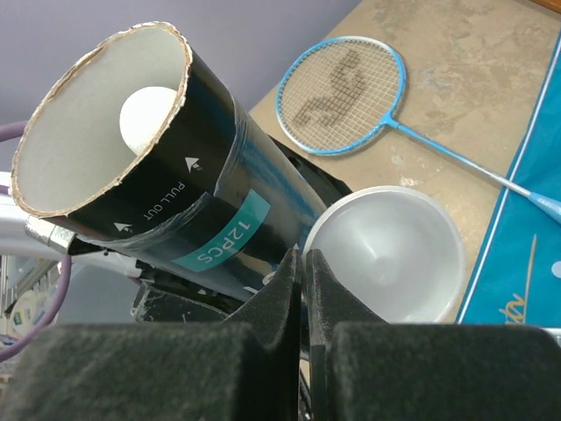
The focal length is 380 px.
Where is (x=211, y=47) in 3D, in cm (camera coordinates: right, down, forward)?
(-11.3, -27.0, 64.5)

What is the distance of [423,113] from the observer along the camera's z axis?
48.8 centimetres

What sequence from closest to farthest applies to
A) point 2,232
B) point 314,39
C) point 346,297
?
point 346,297 < point 2,232 < point 314,39

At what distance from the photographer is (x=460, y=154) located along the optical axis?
1.441 ft

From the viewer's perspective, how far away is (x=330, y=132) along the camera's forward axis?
56.3 cm

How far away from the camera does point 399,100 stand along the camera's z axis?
0.506m

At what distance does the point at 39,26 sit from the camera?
1.780 feet

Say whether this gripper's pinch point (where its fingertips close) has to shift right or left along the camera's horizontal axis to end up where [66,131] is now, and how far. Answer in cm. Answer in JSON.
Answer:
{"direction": "left", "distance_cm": 9.1}

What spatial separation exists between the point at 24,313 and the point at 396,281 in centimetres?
94.9

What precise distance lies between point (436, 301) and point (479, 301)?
0.257m

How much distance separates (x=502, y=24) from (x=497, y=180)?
222 millimetres

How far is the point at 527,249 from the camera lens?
0.355m

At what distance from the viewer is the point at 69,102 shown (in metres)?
0.153

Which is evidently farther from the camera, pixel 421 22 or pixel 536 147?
pixel 421 22

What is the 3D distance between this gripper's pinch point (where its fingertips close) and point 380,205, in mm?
37

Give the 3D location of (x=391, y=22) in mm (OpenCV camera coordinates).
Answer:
(171, -289, 575)

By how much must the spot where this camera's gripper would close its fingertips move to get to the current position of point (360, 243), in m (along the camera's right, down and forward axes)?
(0.024, -0.004, 0.006)

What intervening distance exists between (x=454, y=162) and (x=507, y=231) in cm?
10.8

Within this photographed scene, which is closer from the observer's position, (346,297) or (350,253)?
(346,297)

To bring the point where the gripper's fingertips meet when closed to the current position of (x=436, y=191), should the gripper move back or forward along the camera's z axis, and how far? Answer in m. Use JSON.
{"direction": "forward", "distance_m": 0.293}

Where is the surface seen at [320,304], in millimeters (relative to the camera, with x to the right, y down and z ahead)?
(9, 22, 88)

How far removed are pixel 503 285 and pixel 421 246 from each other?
0.267m

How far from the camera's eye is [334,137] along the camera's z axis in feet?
1.827

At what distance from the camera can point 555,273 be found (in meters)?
0.335

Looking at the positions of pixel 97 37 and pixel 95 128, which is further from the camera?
pixel 97 37

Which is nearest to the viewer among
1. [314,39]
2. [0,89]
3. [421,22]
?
[421,22]

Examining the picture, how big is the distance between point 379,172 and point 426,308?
36.4 centimetres
